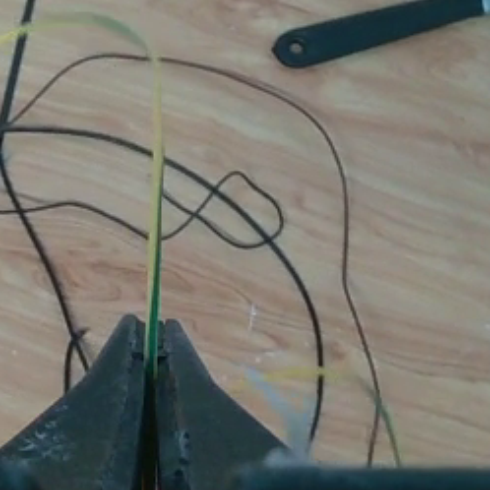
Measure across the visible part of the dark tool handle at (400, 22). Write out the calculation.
Physical size ≈ 12.9 cm
Edge pixels: (276, 54), (480, 2)
Size in pixels = √((480 - 276)² + (54 - 2)²) = 211 px
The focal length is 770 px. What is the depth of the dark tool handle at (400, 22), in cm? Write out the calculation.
Distance from the camera = focal length × physical size / size in pixels = 770 × 12.9 / 211 = 47.1 cm
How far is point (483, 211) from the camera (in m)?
0.421
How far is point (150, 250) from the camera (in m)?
0.403
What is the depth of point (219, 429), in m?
0.090
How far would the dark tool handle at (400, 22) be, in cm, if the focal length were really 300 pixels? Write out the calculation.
Distance from the camera = focal length × physical size / size in pixels = 300 × 12.9 / 211 = 18.3 cm
